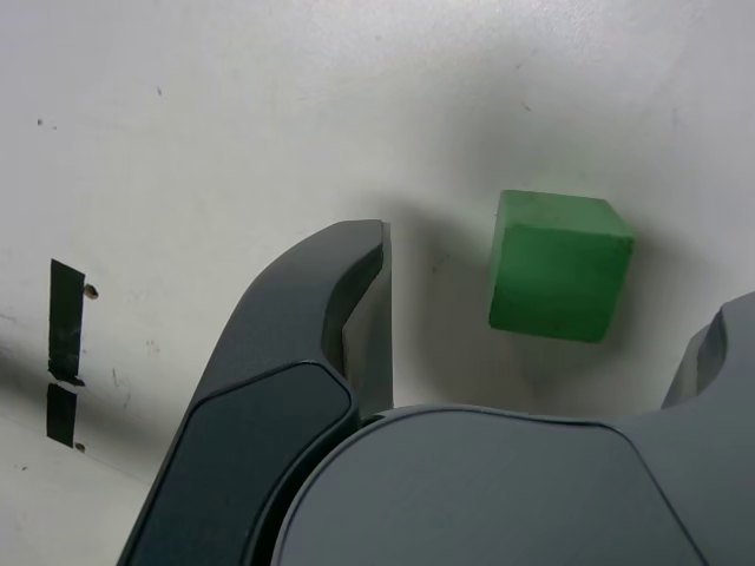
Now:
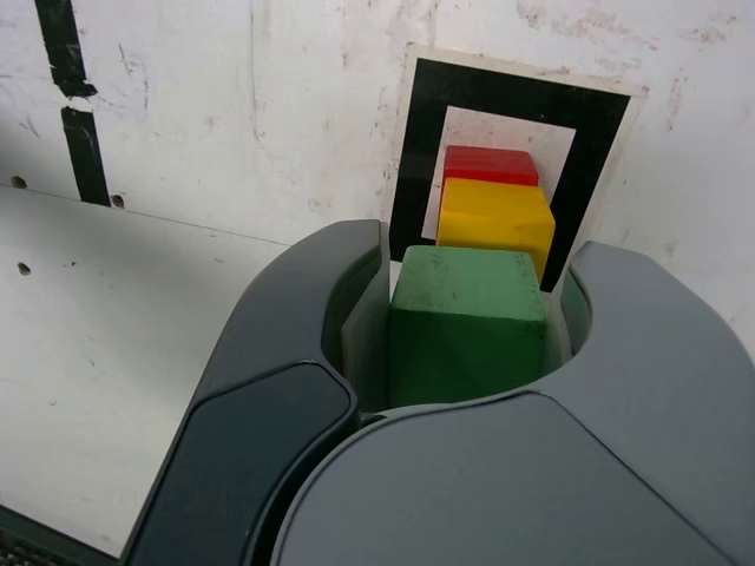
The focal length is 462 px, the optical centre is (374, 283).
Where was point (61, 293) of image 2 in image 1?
[5, 481]
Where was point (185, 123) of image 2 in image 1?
[156, 427]
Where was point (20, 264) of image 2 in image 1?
out of view
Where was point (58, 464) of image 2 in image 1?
out of view
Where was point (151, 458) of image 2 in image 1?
out of view
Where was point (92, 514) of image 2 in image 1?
out of view
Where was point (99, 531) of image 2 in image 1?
out of view
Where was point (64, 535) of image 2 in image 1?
out of view
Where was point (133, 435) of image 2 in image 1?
out of view
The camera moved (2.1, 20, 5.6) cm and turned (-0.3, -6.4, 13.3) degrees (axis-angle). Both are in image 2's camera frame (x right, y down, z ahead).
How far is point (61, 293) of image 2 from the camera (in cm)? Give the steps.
Match in image 1: (5, 481)
Lens distortion: small
Corrected for the turn = (5, 481) rotated by (0.3, 6.4, -13.3) degrees = (133, 532)
Parallax in y = 532 - 293 = 239 px
Pixels from centre = 532 - 283 = 249 px
Depth = (focal length * move down - pixels from centre * move ahead) / parallax = (462 * 20 - 249 * 5.6) / 239 = (9240 - 1394.4) / 239 = 7845.6 / 239 = 32.8 cm
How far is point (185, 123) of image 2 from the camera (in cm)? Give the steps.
Match in image 1: (156, 427)
Lens distortion: small
Corrected for the turn = (156, 427) rotated by (0.3, 6.4, -13.3) degrees = (252, 457)
Parallax in y = 457 - 123 = 334 px
Pixels from centre = 457 - 283 = 174 px
Depth = (focal length * move down - pixels from centre * move ahead) / parallax = (462 * 20 - 174 * 5.6) / 334 = (9240 - 974.4) / 334 = 8265.6 / 334 = 24.7 cm
